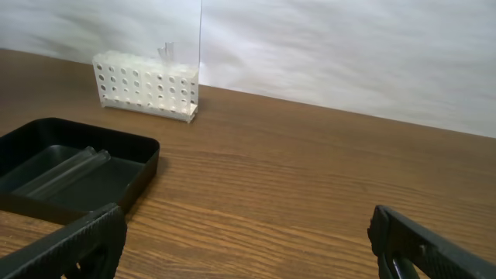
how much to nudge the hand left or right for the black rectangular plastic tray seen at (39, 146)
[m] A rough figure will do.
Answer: left 0.29 m
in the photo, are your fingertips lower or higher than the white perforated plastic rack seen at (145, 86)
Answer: lower
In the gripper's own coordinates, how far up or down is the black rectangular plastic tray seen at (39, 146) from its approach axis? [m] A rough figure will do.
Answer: down 0.10 m
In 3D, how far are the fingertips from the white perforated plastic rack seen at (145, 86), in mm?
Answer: 432 mm
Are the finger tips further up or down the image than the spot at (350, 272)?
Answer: up
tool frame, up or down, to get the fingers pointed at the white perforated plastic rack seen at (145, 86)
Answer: down
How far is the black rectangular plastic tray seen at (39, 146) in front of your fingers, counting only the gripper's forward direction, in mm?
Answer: 227 mm
